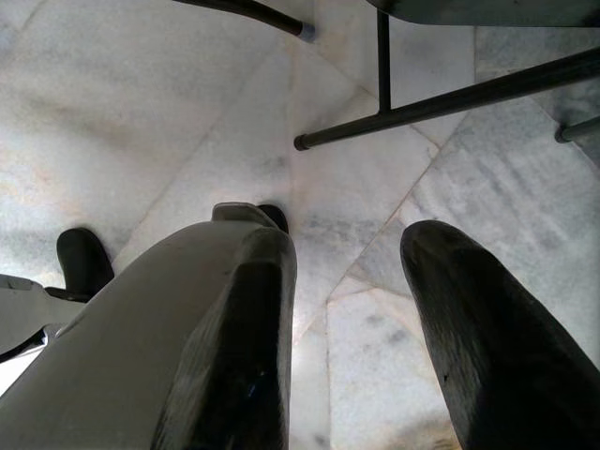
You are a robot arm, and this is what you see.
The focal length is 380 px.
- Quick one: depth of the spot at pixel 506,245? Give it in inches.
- It's 25.8 in away.
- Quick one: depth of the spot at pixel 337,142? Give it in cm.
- That's 62.6 cm.
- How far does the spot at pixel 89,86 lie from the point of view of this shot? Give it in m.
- I'd say 0.599 m.
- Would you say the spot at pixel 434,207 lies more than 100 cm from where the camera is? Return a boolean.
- false
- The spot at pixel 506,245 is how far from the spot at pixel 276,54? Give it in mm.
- It's about 504 mm.
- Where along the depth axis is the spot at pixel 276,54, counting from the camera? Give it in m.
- 0.603 m or so.
